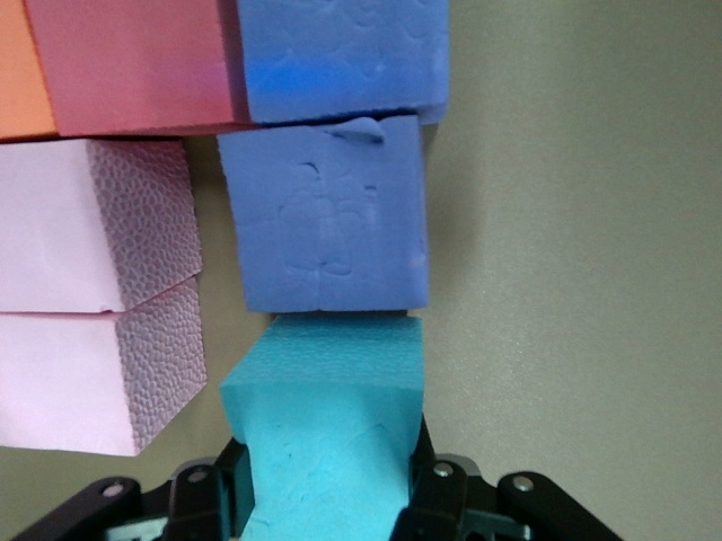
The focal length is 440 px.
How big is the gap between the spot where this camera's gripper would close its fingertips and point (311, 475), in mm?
34

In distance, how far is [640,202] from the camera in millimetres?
180

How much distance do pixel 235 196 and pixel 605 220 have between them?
5.90 inches

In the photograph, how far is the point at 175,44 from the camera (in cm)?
12.9

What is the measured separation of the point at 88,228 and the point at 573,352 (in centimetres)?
20.4

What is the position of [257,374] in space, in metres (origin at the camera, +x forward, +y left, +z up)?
(0.126, 0.031, -0.030)

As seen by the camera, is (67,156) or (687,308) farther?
(687,308)

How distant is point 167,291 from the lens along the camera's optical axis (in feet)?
0.618

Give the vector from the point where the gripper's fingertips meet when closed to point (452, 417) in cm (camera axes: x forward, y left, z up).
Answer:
(5.3, -5.5, -1.3)

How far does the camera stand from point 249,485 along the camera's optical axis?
0.132 metres

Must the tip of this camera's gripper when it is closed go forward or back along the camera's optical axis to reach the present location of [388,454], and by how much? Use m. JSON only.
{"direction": "back", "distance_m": 0.037}

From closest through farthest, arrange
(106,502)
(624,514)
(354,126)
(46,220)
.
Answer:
1. (106,502)
2. (354,126)
3. (46,220)
4. (624,514)

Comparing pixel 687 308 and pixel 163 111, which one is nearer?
pixel 163 111

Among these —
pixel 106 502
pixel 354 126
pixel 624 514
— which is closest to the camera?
pixel 106 502

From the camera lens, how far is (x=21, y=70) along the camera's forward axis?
0.448ft

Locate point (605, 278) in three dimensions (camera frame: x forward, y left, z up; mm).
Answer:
(190, -106, -3)

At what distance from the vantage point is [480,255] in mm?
194

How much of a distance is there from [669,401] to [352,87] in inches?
7.84

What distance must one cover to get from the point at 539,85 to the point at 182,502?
185mm

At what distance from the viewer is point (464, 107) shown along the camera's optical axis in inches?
7.03

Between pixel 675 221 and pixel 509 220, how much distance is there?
0.067 meters

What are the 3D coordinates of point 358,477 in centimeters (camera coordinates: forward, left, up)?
(12.9, 0.2, -6.1)

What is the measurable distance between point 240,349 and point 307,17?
0.515 feet

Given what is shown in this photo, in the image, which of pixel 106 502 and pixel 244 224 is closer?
pixel 106 502

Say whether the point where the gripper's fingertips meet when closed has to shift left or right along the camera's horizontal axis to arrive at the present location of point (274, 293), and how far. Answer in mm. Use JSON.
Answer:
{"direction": "left", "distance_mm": 18}

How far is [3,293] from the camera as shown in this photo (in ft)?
0.515

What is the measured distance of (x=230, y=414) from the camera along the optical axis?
12.7 centimetres
